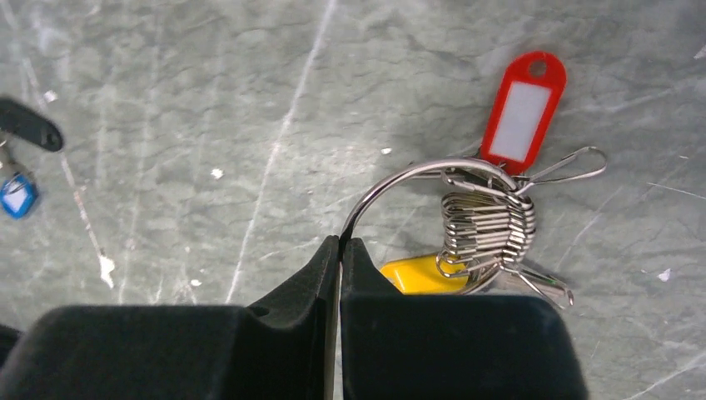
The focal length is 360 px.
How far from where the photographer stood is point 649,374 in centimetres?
18.3

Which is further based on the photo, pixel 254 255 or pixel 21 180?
pixel 21 180

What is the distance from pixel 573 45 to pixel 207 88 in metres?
0.16

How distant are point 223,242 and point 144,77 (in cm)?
10.2

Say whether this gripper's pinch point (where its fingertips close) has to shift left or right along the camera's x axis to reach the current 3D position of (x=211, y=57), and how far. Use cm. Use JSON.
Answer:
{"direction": "left", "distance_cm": 6.5}

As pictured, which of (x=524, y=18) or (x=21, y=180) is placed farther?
(x=21, y=180)

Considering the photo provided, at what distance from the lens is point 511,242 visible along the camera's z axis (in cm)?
16.1

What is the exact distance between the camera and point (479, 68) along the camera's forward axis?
14.1 cm

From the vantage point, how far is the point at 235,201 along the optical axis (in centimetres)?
20.7

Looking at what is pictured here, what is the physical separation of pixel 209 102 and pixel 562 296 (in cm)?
19.9

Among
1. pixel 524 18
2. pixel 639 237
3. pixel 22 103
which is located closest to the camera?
pixel 524 18

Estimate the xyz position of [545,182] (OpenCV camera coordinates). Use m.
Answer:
(0.080, -0.007, 0.154)

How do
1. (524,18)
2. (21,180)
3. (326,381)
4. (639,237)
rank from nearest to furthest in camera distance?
1. (326,381)
2. (524,18)
3. (639,237)
4. (21,180)

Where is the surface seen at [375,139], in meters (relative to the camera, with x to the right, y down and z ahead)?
(0.007, -0.027, 0.166)

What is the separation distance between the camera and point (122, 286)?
0.28m

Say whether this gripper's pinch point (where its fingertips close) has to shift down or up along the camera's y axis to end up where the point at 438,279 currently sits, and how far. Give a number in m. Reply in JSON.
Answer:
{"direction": "down", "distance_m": 0.023}

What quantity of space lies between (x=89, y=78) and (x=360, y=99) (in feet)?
0.51

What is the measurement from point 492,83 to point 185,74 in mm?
145

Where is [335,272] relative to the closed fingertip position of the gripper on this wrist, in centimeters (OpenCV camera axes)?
(-0.1, 0.3, -4.3)

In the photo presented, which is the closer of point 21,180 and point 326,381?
point 326,381

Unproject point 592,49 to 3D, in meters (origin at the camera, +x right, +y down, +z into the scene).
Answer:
(0.083, -0.053, 0.128)

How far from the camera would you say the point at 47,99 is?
0.694ft

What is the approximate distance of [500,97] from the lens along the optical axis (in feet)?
0.45

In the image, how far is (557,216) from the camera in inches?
6.25

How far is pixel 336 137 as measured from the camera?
171 millimetres

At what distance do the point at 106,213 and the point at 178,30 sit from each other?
146mm

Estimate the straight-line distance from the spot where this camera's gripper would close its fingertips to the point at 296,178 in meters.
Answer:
0.06
